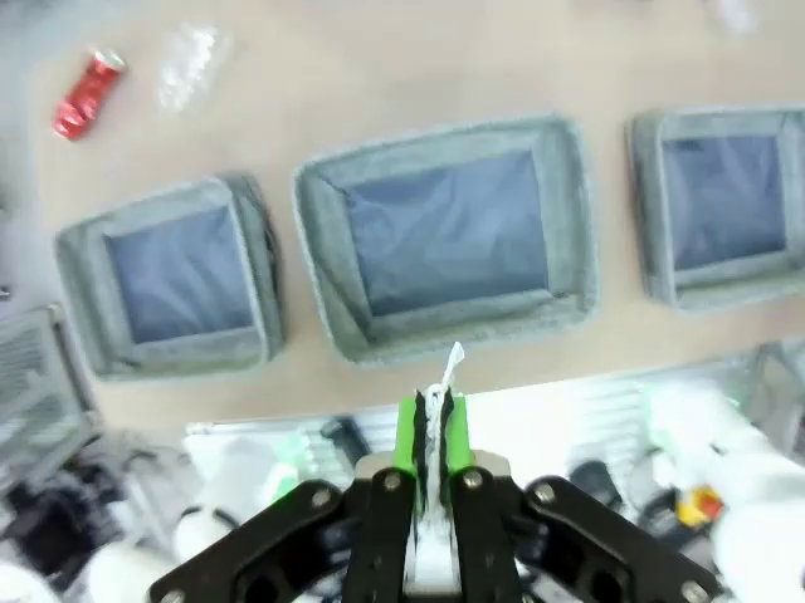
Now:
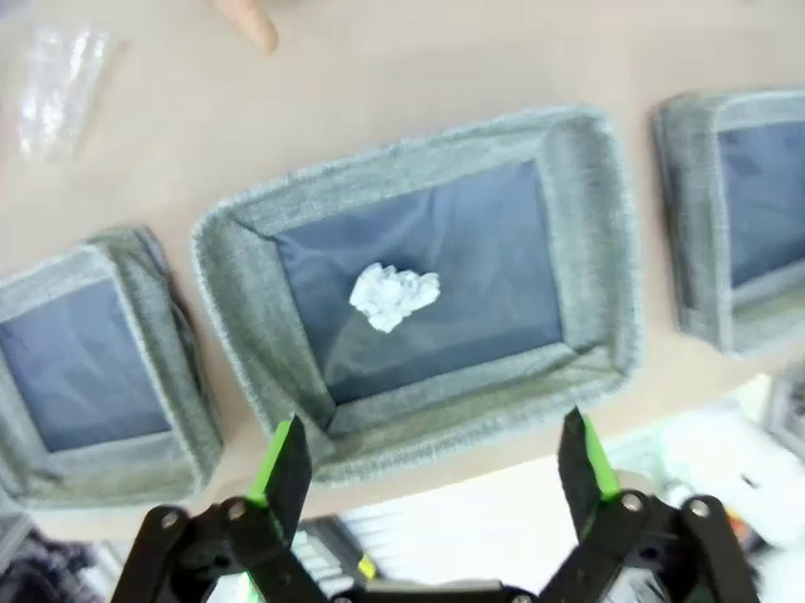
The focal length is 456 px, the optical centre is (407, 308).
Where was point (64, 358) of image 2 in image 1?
[168, 267]
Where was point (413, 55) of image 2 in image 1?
[450, 72]
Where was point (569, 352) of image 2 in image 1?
[549, 295]
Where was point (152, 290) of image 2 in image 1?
[255, 217]
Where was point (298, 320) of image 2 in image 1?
[354, 251]
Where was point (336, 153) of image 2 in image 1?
[392, 136]
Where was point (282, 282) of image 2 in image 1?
[345, 221]
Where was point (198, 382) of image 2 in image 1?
[275, 288]
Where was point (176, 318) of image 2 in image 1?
[267, 239]
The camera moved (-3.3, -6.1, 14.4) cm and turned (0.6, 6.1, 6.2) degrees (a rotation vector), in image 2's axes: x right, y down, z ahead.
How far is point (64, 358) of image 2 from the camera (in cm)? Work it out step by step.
Same point in image 1: (168, 267)
Lens distortion: too large to triangulate
Depth by eye ≈ 35.8 cm
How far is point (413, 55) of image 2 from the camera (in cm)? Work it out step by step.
Same point in image 1: (450, 72)
Lens distortion: too large to triangulate
Depth by eye ≈ 31.3 cm
